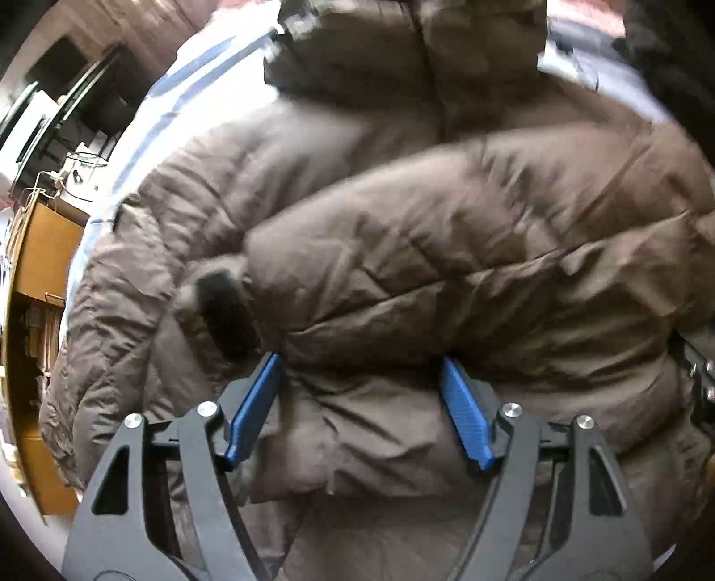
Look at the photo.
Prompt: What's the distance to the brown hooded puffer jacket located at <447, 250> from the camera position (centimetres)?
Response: 9.8 centimetres

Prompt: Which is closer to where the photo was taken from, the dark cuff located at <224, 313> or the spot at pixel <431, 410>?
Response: The spot at pixel <431, 410>

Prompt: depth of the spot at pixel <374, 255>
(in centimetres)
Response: 10.3 centimetres

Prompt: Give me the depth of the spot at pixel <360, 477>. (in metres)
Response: 0.091 metres

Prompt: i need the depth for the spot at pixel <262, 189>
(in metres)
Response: 0.156 metres

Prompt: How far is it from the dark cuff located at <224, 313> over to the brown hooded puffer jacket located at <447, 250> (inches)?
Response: 4.1 inches

